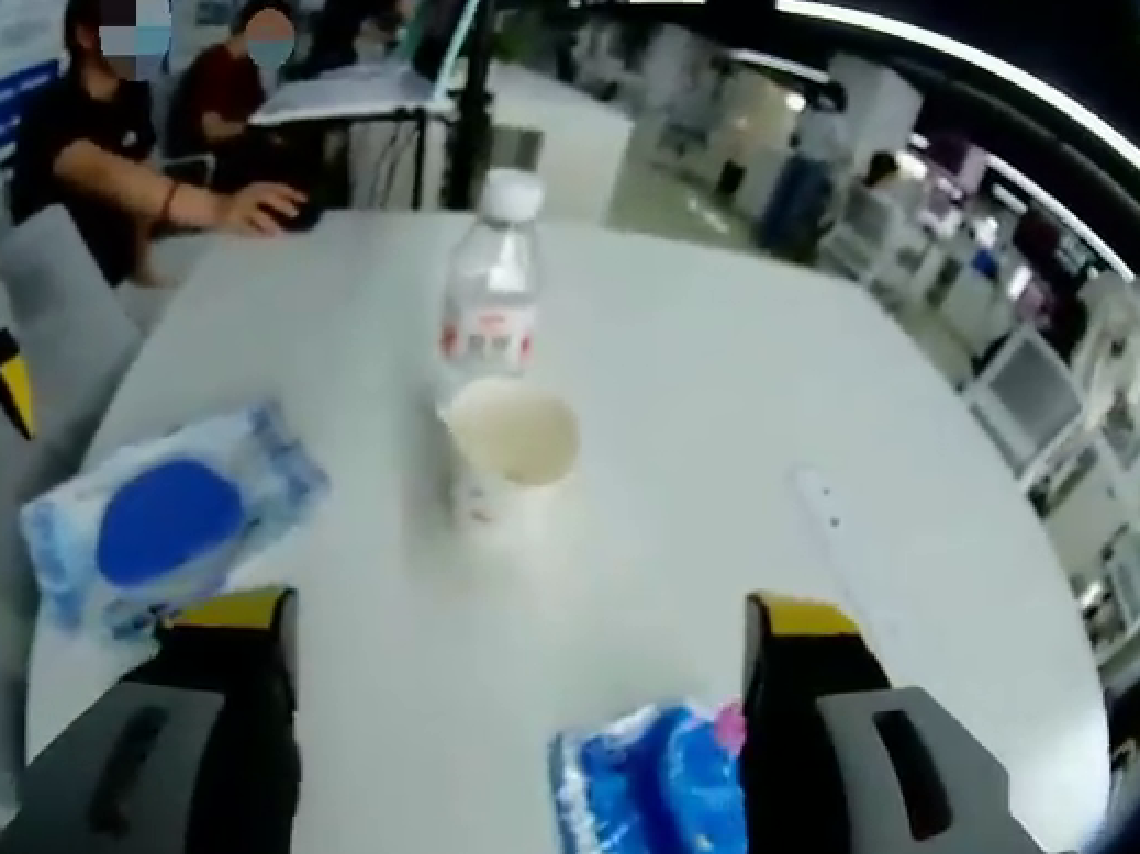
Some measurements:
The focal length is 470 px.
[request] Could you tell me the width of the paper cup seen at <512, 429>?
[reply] 0.061m
